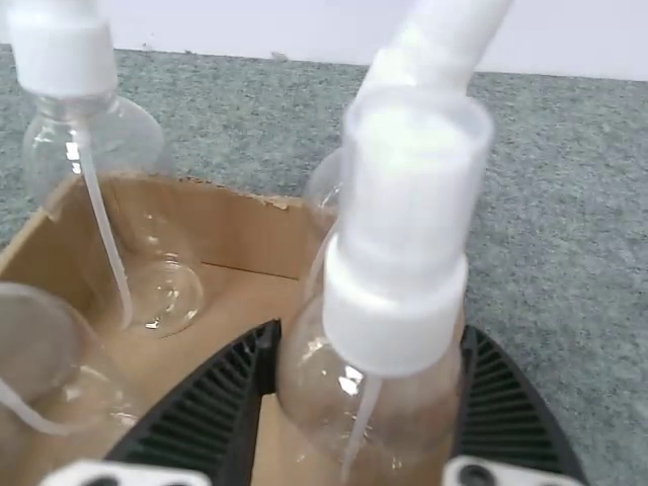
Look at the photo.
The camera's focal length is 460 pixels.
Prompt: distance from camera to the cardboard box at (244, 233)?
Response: Roughly 20.0 centimeters from the viewpoint.

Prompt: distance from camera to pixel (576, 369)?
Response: Roughly 19.3 centimeters from the viewpoint.

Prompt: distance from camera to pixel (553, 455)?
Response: Roughly 8.3 centimeters from the viewpoint.

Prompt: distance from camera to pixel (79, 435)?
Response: Roughly 16.9 centimeters from the viewpoint.

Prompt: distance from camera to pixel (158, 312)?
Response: Roughly 19.9 centimeters from the viewpoint.

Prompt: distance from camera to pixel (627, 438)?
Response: Roughly 17.6 centimeters from the viewpoint.

